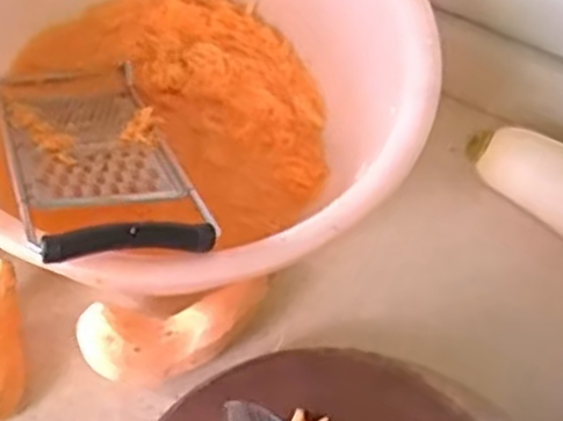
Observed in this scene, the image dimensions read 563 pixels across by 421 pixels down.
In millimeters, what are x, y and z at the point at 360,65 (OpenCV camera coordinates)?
(55, -104, 651)

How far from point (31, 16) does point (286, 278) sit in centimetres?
28.8

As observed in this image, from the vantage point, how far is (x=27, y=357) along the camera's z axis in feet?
1.868

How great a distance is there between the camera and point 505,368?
0.632 m

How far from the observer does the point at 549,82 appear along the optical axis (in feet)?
2.321

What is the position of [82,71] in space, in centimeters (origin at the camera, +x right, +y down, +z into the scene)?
(-16.3, -11.5, 69.6)

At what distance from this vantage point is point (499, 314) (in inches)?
25.82

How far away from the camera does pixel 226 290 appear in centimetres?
57.9

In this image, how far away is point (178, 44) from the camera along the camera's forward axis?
0.709 m

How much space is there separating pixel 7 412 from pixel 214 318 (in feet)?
0.494

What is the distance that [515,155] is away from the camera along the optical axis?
2.196 feet

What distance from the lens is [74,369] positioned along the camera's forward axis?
1.880 ft

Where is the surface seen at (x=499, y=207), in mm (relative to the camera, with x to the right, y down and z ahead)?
(167, -1, 707)

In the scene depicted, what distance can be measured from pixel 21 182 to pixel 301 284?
22.4 cm

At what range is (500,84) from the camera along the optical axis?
71.8cm

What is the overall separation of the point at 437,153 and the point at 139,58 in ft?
0.825

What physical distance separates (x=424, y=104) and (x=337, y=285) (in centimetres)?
15.4

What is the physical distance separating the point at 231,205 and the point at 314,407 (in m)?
0.168

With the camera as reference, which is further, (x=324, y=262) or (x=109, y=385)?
(x=324, y=262)

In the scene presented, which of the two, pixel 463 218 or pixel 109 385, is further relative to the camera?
pixel 463 218
